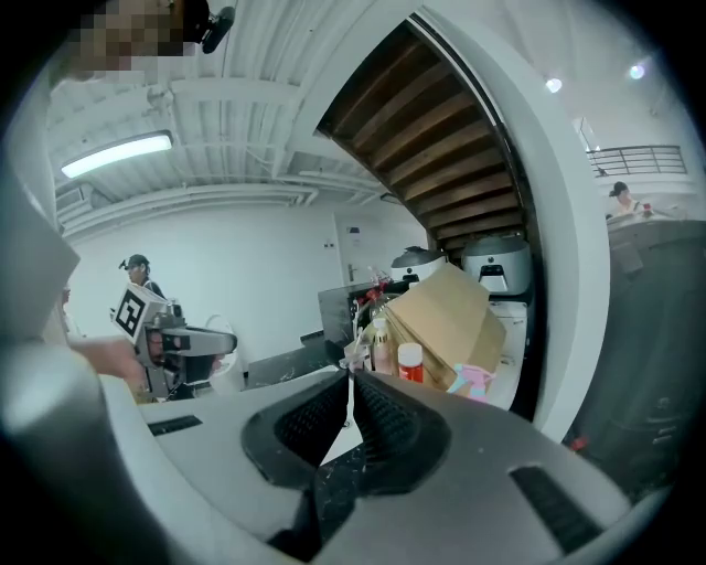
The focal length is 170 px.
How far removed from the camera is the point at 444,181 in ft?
4.987

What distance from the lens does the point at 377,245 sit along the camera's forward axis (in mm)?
3566

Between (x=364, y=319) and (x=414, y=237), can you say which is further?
(x=414, y=237)

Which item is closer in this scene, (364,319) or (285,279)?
(364,319)

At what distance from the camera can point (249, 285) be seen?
2108mm

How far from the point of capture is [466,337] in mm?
428

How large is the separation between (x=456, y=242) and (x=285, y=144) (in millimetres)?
2661

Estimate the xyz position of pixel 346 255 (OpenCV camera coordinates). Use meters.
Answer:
(-0.151, -0.538, 3.100)

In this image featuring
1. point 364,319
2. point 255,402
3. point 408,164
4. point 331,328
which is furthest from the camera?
point 408,164

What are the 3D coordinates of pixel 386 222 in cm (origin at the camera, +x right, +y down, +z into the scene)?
(74.8, -145.4, 374.5)

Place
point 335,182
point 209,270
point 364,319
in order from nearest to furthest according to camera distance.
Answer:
point 364,319 < point 209,270 < point 335,182

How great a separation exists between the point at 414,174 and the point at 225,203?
2.463 metres

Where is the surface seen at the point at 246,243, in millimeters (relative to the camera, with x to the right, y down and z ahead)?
(-1554, -583, 2101)

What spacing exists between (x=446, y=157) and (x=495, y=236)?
940 millimetres

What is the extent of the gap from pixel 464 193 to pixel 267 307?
2.965 m

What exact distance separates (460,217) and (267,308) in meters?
2.964

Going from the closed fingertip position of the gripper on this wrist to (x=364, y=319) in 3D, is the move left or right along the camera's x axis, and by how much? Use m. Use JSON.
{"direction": "right", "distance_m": 0.067}

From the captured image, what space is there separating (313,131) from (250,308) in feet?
7.484

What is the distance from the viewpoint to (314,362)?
0.788 meters

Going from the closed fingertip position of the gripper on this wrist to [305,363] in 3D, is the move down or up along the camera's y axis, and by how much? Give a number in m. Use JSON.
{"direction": "down", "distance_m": 0.353}

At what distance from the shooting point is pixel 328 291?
49.65 inches

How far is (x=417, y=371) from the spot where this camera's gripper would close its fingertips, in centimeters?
33.1

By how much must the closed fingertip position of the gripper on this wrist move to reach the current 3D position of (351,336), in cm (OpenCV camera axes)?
(-1.6, 28.5, 94.1)

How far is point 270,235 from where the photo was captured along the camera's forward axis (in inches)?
90.91

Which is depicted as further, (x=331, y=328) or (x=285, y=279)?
(x=285, y=279)

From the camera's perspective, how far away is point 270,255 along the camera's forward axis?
230.3 centimetres

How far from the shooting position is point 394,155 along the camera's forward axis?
4.811 feet
